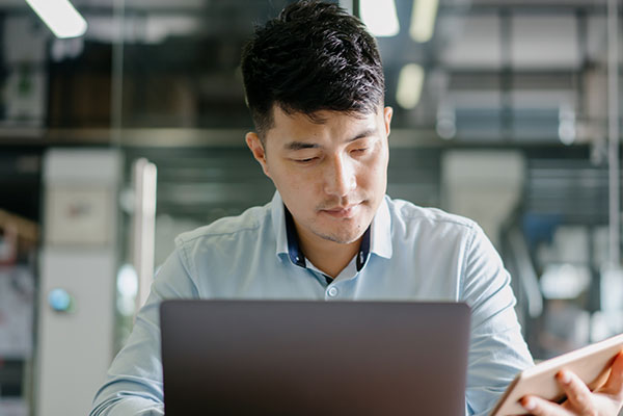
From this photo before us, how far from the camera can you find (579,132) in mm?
3174

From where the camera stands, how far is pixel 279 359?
806mm

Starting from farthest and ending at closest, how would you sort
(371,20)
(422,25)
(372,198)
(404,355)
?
(422,25)
(371,20)
(372,198)
(404,355)

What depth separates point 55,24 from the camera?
9.84 ft

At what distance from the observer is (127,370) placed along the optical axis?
1239 millimetres

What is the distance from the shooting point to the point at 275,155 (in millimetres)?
1288

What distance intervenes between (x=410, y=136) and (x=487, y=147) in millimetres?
387

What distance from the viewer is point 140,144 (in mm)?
3230

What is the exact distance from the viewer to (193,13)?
331 centimetres

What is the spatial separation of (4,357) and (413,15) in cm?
269

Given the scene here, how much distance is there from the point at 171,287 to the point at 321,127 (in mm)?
486

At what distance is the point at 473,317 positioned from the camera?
1248mm

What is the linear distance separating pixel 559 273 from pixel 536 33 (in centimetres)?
118

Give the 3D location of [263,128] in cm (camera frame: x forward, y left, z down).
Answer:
(132, 10, -16)

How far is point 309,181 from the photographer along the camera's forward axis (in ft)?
4.08

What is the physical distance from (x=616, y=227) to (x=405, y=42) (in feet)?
4.44

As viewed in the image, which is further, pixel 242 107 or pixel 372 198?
pixel 242 107

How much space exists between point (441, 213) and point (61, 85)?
2.63 meters

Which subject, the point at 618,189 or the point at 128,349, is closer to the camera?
the point at 128,349

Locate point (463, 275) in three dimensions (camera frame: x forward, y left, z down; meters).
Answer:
(1.33, -0.31, 0.14)

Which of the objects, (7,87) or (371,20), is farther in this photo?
(7,87)

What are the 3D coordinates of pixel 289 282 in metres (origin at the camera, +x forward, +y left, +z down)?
(1.42, 0.05, 0.16)

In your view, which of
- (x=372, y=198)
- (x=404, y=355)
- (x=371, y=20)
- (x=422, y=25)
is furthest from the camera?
(x=422, y=25)
